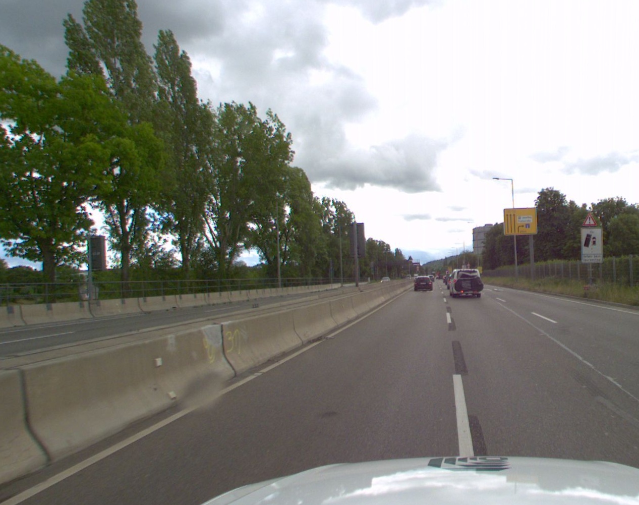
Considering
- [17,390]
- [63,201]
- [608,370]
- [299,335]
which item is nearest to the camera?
[17,390]

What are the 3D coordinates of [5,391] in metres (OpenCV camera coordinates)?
(-2.34, 1.10, 4.71)

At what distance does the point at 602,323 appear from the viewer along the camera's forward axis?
1247 cm

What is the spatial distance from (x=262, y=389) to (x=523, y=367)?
13.1 ft

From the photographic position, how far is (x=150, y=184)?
101 feet

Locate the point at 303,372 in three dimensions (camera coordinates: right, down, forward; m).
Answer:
(-0.17, 1.92, 8.27)

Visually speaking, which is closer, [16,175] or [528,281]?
[16,175]

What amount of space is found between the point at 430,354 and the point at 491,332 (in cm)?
377

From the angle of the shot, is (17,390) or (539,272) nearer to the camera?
(17,390)

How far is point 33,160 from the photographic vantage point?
29670 millimetres

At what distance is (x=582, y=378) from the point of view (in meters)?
6.16

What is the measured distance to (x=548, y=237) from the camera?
216 feet

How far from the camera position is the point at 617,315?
14.3m

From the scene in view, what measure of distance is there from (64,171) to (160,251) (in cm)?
1939

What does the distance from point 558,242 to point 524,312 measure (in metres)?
55.1

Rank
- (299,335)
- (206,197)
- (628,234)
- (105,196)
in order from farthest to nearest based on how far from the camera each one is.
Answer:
(628,234) > (206,197) > (105,196) > (299,335)

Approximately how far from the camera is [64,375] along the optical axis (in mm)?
5331

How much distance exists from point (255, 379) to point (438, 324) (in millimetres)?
8030

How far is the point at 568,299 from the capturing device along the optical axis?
23.9 metres

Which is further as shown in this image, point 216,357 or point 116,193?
point 116,193

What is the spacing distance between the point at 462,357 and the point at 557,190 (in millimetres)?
69253

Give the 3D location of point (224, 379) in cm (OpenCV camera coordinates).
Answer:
(-128, 186, 785)

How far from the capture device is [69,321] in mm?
23298
